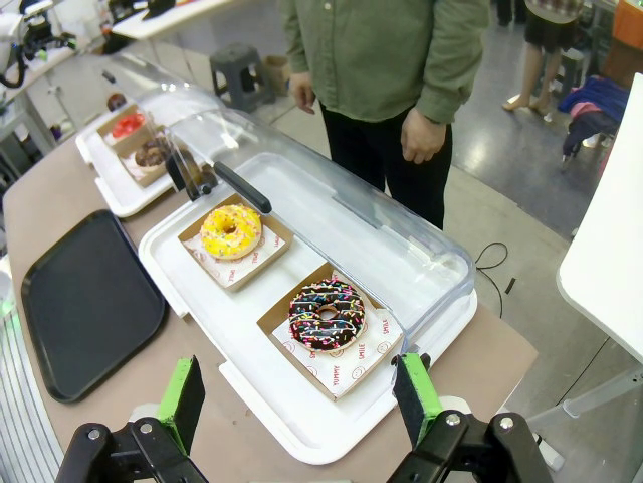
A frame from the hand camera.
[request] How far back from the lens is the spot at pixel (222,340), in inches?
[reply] Around 17.7 inches
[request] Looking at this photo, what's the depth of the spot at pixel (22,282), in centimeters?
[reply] Around 55.6 centimeters
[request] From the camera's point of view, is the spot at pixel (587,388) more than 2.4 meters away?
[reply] No
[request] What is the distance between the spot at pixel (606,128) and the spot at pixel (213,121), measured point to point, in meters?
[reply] Around 1.801 meters
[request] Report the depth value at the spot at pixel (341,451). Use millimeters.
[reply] Around 340 millimeters
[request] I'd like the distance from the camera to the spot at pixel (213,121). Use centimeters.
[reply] Around 46.7 centimeters
